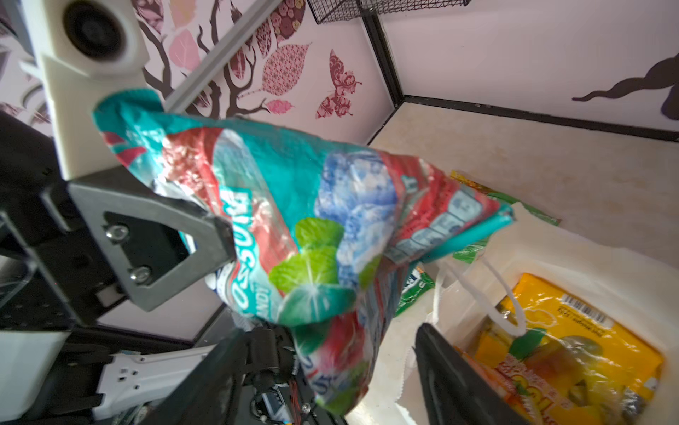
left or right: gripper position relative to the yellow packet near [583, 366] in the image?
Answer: left
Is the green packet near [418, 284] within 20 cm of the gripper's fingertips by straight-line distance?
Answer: no
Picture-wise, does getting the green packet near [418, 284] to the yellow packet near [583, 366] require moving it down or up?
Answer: down
